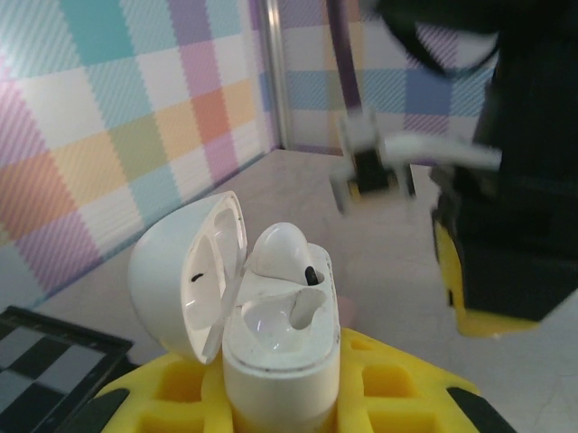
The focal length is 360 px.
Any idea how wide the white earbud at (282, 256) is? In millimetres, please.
Looks like 12 mm.

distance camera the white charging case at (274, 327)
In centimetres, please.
Estimated at 6.1 cm.

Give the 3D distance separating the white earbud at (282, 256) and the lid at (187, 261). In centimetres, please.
I get 2.5 cm.

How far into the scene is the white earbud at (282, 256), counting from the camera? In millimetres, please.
About 75 mm from the camera.

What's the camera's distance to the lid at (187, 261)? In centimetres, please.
That's 5.6 cm.

